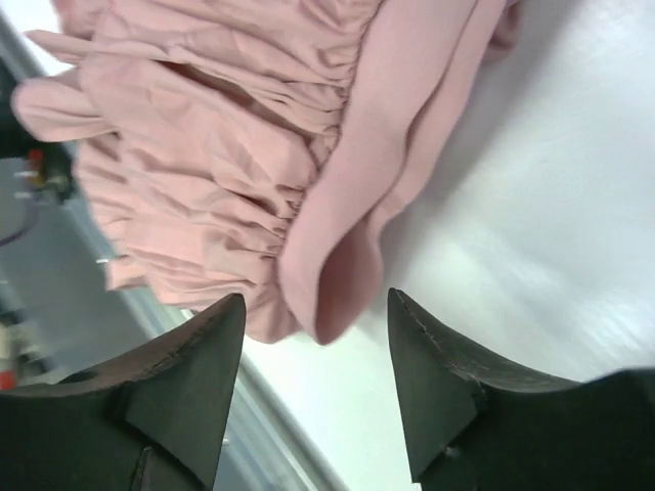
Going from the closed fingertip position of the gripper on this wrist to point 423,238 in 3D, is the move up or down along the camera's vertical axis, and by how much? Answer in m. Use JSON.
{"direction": "up", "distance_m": 0.024}

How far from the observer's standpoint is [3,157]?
1.509 ft

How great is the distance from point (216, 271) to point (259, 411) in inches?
6.16

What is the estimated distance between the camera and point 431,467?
86 millimetres

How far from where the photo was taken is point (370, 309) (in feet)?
0.798

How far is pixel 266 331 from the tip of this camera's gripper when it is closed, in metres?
0.102

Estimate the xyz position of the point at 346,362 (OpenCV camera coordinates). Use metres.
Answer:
(0.011, 0.076, 0.269)

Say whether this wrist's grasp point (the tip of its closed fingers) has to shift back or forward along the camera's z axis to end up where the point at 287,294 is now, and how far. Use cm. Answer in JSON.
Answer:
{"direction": "forward", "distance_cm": 7.4}

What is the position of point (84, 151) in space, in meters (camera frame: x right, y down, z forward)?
(-0.221, -0.087, 0.361)

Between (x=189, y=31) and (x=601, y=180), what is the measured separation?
202 mm

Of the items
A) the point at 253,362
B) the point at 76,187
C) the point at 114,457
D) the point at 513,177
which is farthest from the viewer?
the point at 76,187

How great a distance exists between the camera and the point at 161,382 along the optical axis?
0.076 m

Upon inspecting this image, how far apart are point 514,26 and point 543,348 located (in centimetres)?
13.7

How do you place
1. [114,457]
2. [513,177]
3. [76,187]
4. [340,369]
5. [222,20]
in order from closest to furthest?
[114,457]
[513,177]
[222,20]
[340,369]
[76,187]

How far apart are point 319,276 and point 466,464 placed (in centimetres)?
15.0

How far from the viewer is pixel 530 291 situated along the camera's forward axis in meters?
0.181

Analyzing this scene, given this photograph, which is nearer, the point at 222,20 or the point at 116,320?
the point at 222,20

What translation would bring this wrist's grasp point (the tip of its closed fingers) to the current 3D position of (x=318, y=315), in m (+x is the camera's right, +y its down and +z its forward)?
(0.000, 0.016, 0.066)

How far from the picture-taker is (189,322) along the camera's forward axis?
0.111 meters

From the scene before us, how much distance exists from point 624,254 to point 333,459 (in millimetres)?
249

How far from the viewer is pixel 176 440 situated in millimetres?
83

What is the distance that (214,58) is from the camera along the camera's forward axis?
20.7 centimetres

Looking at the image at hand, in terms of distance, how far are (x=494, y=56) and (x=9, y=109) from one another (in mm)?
506

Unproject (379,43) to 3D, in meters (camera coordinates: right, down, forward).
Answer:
(0.020, -0.082, 0.161)

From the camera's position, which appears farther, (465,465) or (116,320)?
(116,320)

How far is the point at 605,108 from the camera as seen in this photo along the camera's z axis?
5.73 inches

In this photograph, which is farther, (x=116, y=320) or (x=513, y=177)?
(x=116, y=320)
